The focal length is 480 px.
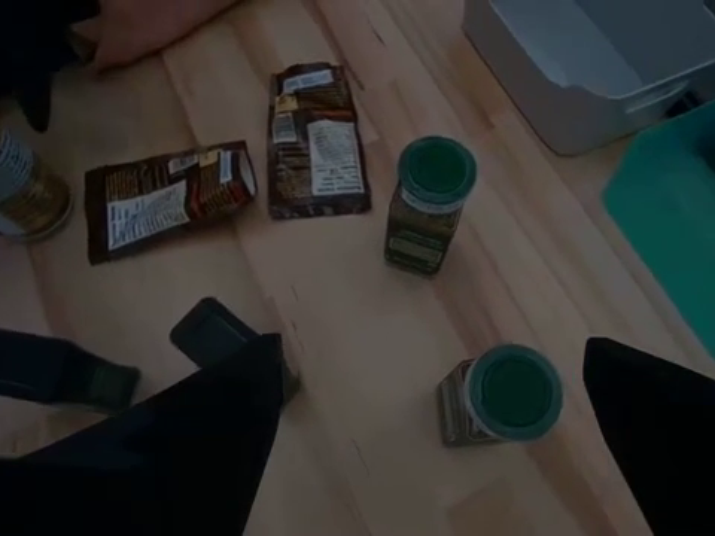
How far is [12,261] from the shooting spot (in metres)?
0.36

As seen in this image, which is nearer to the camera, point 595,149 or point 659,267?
point 659,267

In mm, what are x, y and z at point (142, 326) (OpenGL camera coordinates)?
(-146, -40, -342)

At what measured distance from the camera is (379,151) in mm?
398

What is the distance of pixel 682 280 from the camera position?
1.090 ft

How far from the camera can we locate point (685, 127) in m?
0.35

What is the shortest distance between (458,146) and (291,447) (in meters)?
0.21

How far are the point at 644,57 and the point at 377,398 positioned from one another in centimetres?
37.9

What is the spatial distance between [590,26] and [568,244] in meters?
0.24

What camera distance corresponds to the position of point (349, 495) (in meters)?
0.30

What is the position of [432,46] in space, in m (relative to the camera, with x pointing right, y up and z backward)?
(0.070, 0.204, -0.442)

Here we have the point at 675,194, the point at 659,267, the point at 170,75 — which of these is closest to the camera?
the point at 659,267

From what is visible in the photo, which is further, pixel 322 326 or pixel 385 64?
pixel 385 64

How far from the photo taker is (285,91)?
38.8 centimetres

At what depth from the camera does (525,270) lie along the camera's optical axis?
0.36m

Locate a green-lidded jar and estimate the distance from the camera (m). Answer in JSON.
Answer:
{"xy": [505, 393], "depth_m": 0.220}

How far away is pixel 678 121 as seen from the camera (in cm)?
34.6

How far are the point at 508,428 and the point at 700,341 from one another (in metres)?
0.22
